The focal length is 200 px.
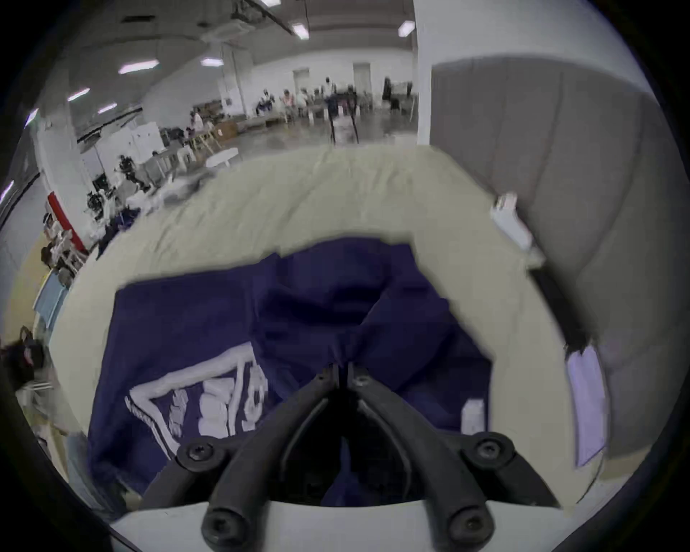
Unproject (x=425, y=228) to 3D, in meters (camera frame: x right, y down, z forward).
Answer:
(0.132, -0.077, 0.311)

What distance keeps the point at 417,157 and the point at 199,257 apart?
64.9 cm

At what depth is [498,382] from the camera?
151 millimetres

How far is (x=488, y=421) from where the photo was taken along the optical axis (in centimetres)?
12.8

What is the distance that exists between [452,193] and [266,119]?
7695 millimetres

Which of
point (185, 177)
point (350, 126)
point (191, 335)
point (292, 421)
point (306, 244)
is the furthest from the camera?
point (350, 126)

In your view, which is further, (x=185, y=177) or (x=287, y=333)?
(x=185, y=177)

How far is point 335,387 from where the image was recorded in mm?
85

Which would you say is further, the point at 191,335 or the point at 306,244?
the point at 306,244

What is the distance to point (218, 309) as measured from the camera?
0.782ft

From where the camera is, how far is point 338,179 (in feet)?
1.508

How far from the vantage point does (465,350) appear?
0.176 metres

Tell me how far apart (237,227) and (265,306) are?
24.4cm

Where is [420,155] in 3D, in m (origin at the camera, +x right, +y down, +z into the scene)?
(0.247, -0.394, 0.567)

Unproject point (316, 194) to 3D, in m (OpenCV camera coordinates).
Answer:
(-0.062, -0.175, 0.414)

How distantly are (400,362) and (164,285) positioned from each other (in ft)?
1.309

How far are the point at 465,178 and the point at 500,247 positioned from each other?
0.283m

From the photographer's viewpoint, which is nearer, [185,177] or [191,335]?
[191,335]

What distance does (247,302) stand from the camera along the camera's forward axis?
0.242 m

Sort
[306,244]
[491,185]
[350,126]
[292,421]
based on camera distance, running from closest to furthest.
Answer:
1. [292,421]
2. [306,244]
3. [491,185]
4. [350,126]

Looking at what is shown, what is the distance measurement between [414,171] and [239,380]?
0.562m

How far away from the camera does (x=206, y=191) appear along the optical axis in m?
0.549

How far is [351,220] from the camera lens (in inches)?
13.41
